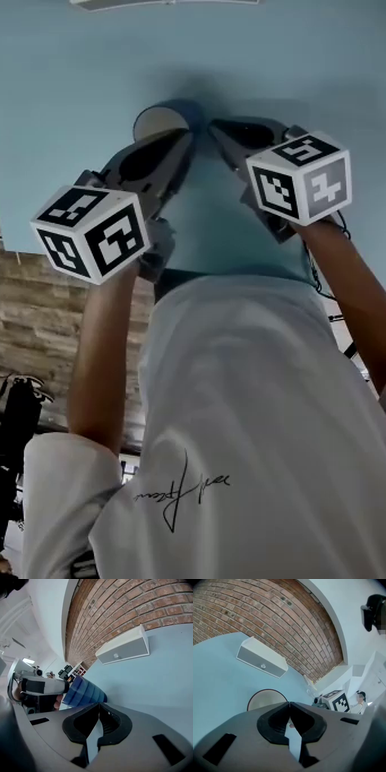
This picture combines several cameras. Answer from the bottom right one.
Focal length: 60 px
Operator: how far is it the point at (x=247, y=667) to the point at (x=325, y=675)
(A) 500.1 centimeters
(B) 231.1 centimeters
(C) 106.8 centimeters
(D) 49.4 centimeters
Robot: (C)
Operator: Quick one: the point at (x=277, y=655) or the point at (x=325, y=675), which is farther out from the camera?
(A) the point at (x=325, y=675)
(B) the point at (x=277, y=655)
Robot: (A)
Operator: How far is the white oblong box at (x=262, y=662) from me, looking through this camera?
(A) 45.3 centimeters
(B) 23.1 centimeters
Robot: (B)
Operator: The point at (x=247, y=667) is how far from the camera?
(A) 29.7 centimeters
(B) 20.7 centimeters
Robot: (B)
Operator: From the camera, how far is the point at (x=301, y=654)?
(A) 29.1 centimeters
(B) 7.0 centimeters
(C) 14.3 centimeters
(D) 59.2 centimeters
Robot: (D)
Operator: Which has the lower depth value, the point at (x=339, y=657) or the point at (x=285, y=653)?
(A) the point at (x=285, y=653)
(B) the point at (x=339, y=657)
Robot: (A)
Operator: i need the depth for the point at (x=296, y=665)
(A) 67.4 centimeters
(B) 322.7 centimeters
(C) 147.5 centimeters
Robot: (A)
Operator: Distance between the point at (x=339, y=657) and the white oblong box at (x=262, y=662) please
(A) 58.4 centimeters
(B) 33.6 centimeters
(C) 176.4 centimeters
(D) 101.5 centimeters
Robot: (D)
